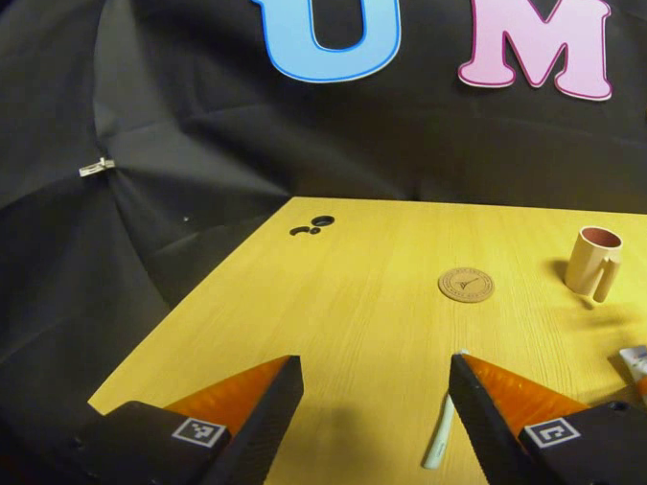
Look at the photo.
depth diff the spot at 321,39 - the spot at 274,312: 0.071 m
Distance (the spot at 274,312, the spot at 217,381): 0.143 m
est. distance the spot at 153,244 to the spot at 268,151: 0.391 m
depth reading for the spot at 217,381: 0.314 m
viewer distance to the spot at 268,151: 0.707 m
true distance the spot at 321,39 to the spot at 410,126: 0.285 m
estimated depth of the spot at 451,306: 0.396 m
